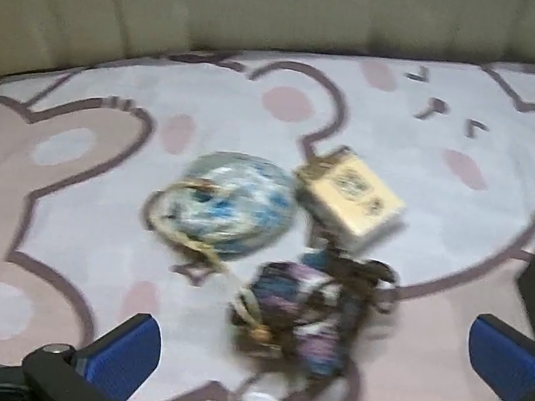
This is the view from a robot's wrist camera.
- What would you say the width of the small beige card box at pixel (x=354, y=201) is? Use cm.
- Approximately 7.9cm.
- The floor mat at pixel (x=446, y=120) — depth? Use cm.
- Approximately 47.2cm.
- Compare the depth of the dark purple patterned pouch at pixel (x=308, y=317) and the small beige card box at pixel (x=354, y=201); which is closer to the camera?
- The dark purple patterned pouch.
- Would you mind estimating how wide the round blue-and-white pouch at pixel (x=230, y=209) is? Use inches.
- Approximately 3.6in.
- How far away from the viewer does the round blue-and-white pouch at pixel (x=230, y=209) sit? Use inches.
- Approximately 13.9in.
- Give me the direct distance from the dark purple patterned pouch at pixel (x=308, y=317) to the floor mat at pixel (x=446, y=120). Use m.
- Approximately 0.271m.
